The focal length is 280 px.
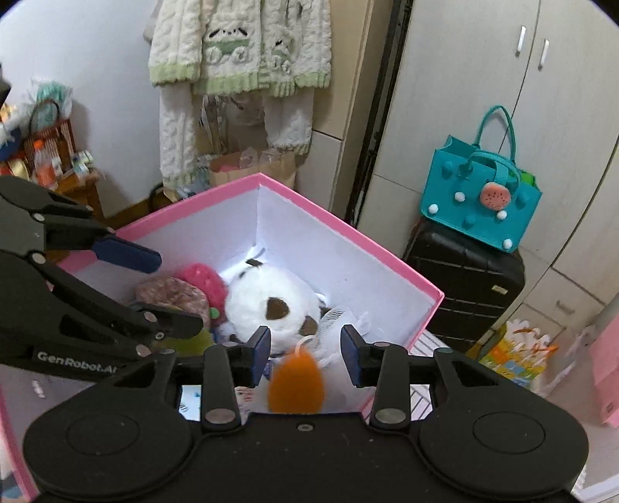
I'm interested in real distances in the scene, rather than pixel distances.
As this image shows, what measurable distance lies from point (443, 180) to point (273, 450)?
720 mm

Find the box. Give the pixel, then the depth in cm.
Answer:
(348,240), 23.3 cm

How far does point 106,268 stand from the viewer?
0.634 feet

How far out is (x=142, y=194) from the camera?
1291 millimetres

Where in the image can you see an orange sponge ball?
(295, 385)

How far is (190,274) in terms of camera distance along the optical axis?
0.825 ft

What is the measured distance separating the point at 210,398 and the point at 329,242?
19.8 centimetres

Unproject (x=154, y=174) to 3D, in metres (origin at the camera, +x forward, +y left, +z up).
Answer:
(1.278, 0.762, 0.479)

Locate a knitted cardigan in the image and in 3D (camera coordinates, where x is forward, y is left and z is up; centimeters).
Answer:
[240,46], at (57.7, 16.7, 58.1)

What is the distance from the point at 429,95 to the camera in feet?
2.15

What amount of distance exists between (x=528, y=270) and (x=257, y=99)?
1211 millimetres

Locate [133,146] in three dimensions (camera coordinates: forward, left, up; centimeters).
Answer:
(109.1, 80.0, 57.1)

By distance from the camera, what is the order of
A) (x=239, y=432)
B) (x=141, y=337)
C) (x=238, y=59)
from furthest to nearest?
(x=238, y=59) → (x=141, y=337) → (x=239, y=432)

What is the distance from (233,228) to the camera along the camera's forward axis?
11.38 inches

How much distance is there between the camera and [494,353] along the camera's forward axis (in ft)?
2.93

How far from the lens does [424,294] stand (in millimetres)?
201

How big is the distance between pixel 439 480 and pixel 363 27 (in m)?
1.08

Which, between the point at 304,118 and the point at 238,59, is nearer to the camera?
the point at 238,59

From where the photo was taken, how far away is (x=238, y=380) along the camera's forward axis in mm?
97

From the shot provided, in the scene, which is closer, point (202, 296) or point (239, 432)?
point (239, 432)
